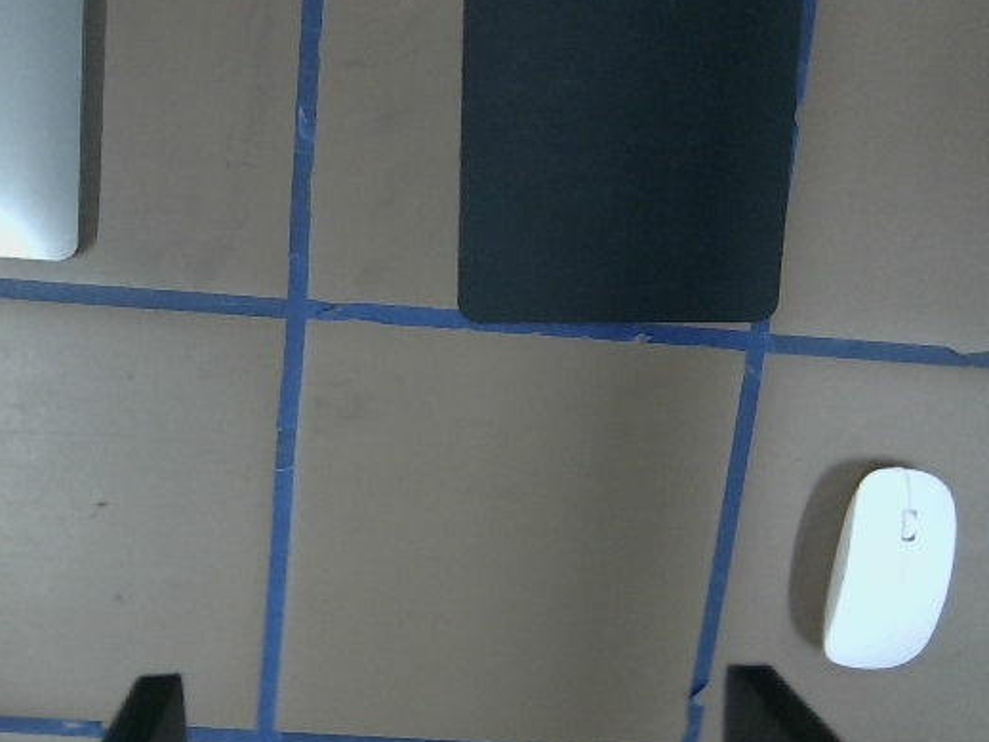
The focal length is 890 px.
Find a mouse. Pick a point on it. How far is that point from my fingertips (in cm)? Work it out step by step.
Where the fingertips would meet: pixel (448, 689), depth ≈ 16.0 cm
Mouse: pixel (888, 584), depth ≈ 46.7 cm
Ahead = object depth - fingertip depth = 46.7 - 16.0 = 30.7 cm
Right of the fingertips ≈ 25.5 cm
Down from the fingertips ≈ 5.6 cm
Straight-line distance = √(ahead² + right² + down²) = √(30.7² + 25.5² + 5.6²) = 40.3 cm
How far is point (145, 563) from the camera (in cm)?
46.9
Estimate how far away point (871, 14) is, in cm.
42.8
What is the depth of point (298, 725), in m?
0.49
